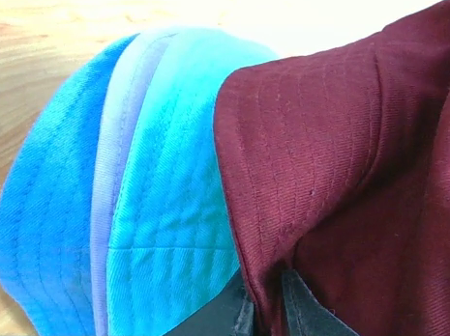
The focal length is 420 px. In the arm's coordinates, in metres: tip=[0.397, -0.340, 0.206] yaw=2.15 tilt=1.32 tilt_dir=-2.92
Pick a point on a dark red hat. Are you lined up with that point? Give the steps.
Dark red hat: pixel (442, 179)
Going straight down, the gripper lands at: (269, 273)
Error right in the picture ≈ -0.005 m (measured in the arm's xy plane; from this camera angle, the point appears right of the landing spot)
Error up in the picture ≈ 0.021 m
Picture right, in the arm's axes = (cos(yaw), sin(yaw)) = (cos(2.15), sin(2.15)) = (-0.547, 0.837)
Picture up, in the arm's axes = (-sin(yaw), cos(yaw)) = (-0.837, -0.547)
Move = error right * picture right + error up * picture up = -0.005 * (-0.547, 0.837) + 0.021 * (-0.837, -0.547) = (-0.015, -0.016) m
Target = tip + move = (0.397, -0.340) + (-0.015, -0.016) = (0.382, -0.356) m
Distance to move = sqrt((-0.015)^2 + (-0.016)^2) = 0.022 m
Lined up (within 0.02 m)? 0.022 >= 0.02, so no
